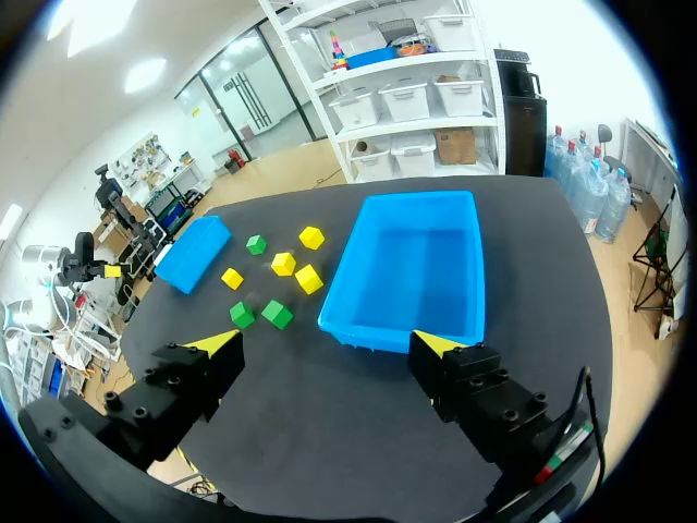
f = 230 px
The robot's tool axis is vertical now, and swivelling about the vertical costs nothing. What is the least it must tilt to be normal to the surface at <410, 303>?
Approximately 2 deg.
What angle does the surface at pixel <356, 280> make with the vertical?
Approximately 2 deg.
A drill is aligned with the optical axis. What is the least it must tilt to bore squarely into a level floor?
Approximately 44 deg.
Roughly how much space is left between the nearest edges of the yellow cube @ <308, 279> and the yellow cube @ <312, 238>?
Approximately 3in.
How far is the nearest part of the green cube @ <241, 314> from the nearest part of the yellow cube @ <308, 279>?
Approximately 4in.
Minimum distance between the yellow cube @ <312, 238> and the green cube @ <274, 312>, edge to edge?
Approximately 5in.
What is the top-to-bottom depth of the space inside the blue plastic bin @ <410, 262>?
Approximately 3in.
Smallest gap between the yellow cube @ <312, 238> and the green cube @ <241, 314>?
Approximately 6in.
